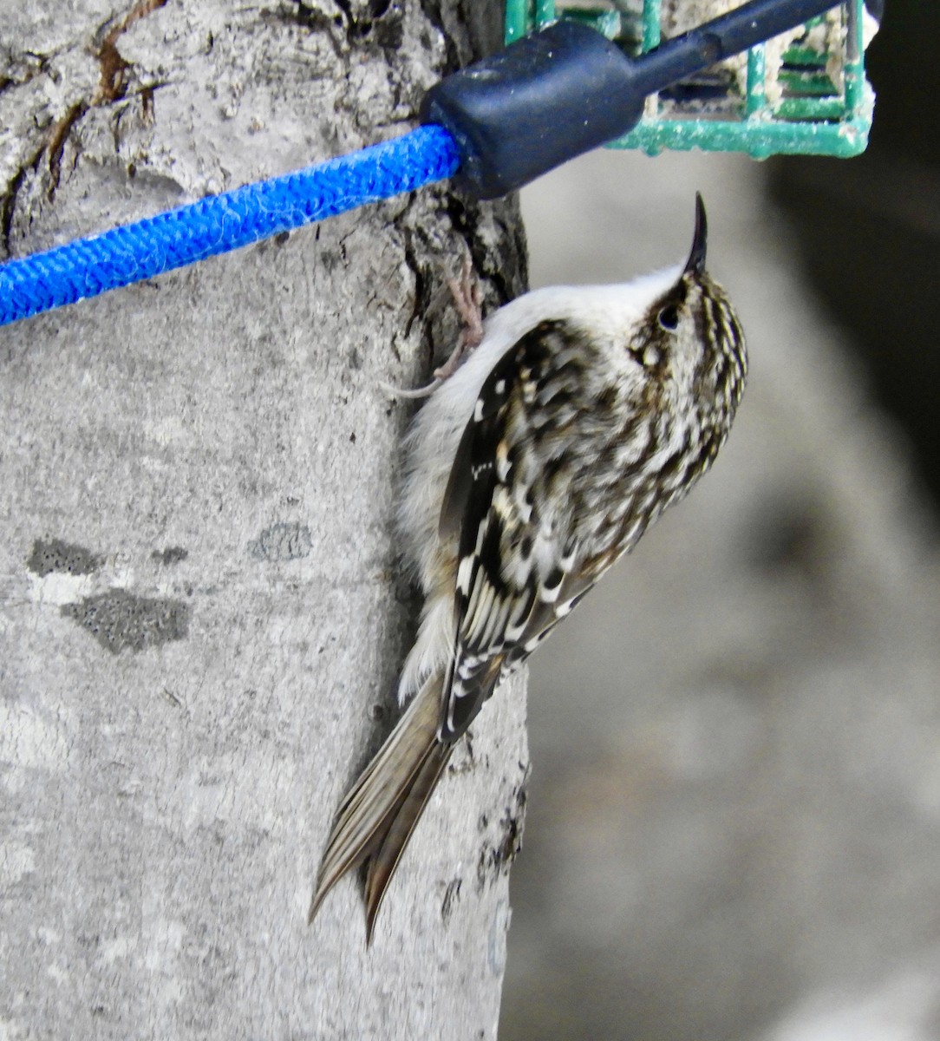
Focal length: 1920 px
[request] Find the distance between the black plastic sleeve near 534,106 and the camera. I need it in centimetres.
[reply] I'd say 24.3 centimetres.
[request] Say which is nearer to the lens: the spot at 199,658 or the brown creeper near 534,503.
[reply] Looks like the spot at 199,658.
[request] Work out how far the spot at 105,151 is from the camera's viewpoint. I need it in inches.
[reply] 9.8 inches, roughly.
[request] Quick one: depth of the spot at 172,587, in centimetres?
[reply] It's about 25.1 centimetres away.
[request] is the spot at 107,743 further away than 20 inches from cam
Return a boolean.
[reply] false
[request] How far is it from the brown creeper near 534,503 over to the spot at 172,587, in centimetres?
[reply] Roughly 6.9 centimetres in a straight line.
